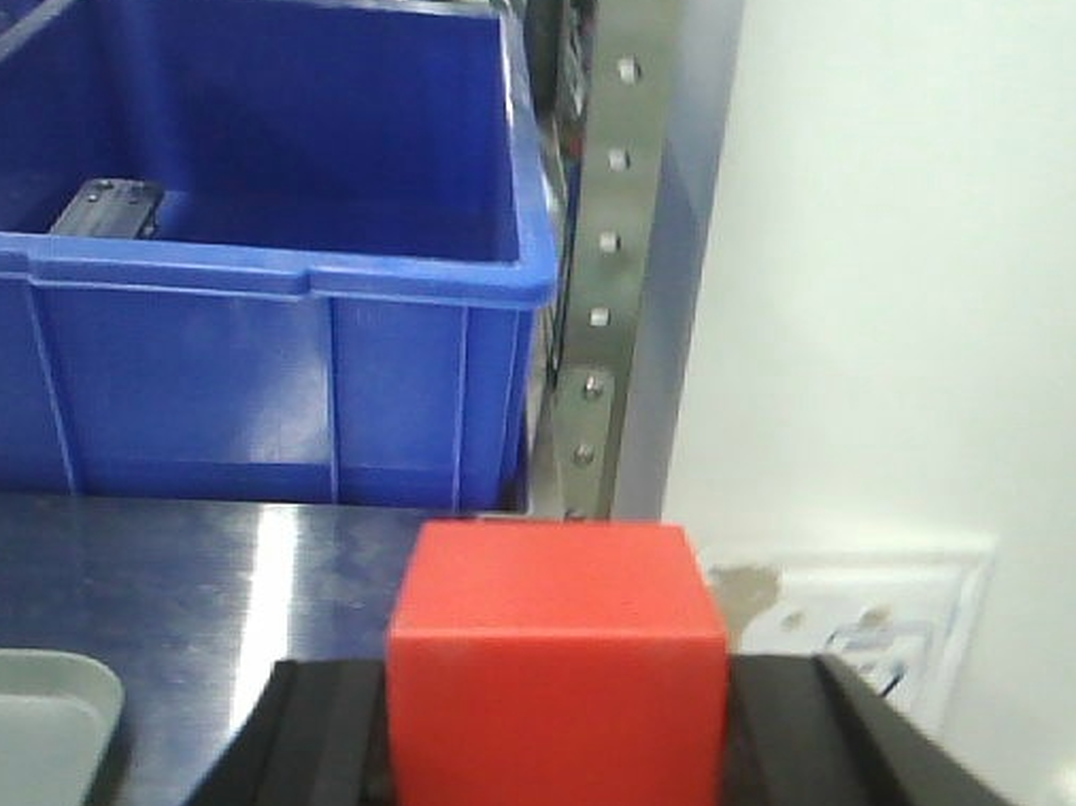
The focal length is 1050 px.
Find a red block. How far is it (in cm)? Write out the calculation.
Position in the image: (560, 649)
Opposite edges: (390, 723), (724, 723)
Span in pixels = 724 − 390 = 334 px
True span ≈ 3.3 cm
Depth = focal length × true span / span in pixels = 1050 × 3.3 / 334 = 10.4 cm
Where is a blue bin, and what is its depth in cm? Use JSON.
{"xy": [313, 339], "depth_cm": 51.0}
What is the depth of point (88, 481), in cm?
55.8
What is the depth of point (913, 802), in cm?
8.2
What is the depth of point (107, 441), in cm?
54.3
